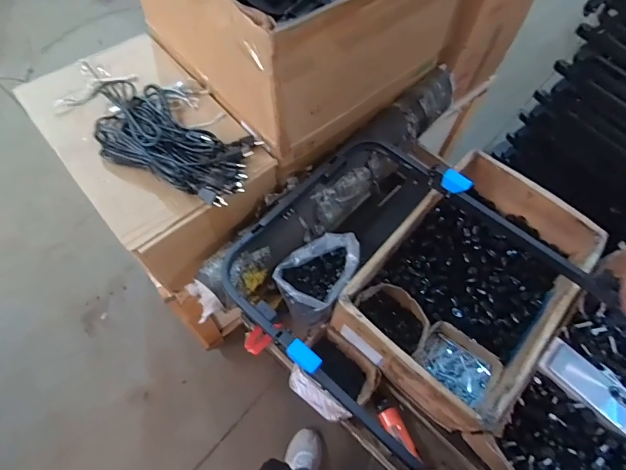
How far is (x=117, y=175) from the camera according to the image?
0.797m

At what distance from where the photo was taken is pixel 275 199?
33.74 inches

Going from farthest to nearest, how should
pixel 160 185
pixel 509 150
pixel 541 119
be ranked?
pixel 509 150, pixel 541 119, pixel 160 185

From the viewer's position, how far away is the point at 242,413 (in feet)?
4.752

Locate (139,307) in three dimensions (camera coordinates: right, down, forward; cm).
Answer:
(-71.3, 29.7, 159.9)

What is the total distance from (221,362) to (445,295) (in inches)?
37.53

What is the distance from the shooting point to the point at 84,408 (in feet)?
4.732

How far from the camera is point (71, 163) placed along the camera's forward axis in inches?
31.64

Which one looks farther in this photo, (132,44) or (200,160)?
(132,44)

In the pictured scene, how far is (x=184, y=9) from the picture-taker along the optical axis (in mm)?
767

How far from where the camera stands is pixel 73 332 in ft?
5.086

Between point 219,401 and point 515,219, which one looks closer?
point 515,219

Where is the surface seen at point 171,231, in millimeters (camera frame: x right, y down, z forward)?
(-274, -7, 750)

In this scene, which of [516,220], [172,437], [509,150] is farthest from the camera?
[509,150]

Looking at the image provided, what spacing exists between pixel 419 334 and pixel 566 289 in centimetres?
31.0

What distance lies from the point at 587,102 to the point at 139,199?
1.499 meters

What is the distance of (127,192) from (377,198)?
711 millimetres

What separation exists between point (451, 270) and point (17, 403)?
157.0cm

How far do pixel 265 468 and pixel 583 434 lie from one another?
0.722 m

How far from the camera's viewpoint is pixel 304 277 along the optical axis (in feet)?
2.771

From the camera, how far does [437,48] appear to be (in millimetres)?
1000

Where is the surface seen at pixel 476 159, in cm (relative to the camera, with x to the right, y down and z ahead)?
(39.0, -17.9, 94.4)

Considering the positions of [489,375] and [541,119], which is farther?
[541,119]
